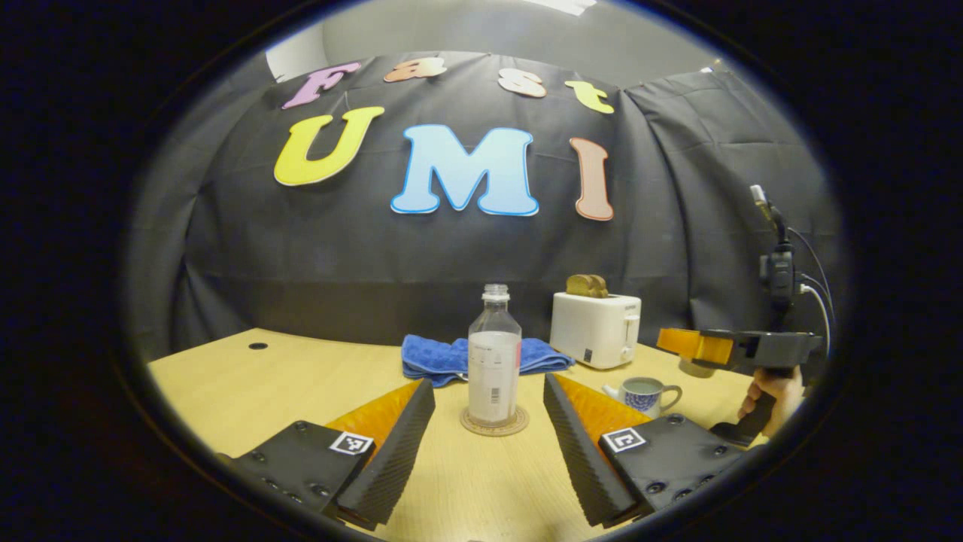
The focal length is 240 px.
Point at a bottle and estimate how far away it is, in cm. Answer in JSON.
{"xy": [496, 330], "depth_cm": 26.2}
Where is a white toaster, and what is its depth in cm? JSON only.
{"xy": [593, 321], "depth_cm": 46.2}
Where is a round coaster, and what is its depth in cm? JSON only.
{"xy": [493, 431], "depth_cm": 24.1}
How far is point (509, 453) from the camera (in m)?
0.197
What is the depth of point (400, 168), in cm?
58.7
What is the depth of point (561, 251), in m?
0.622
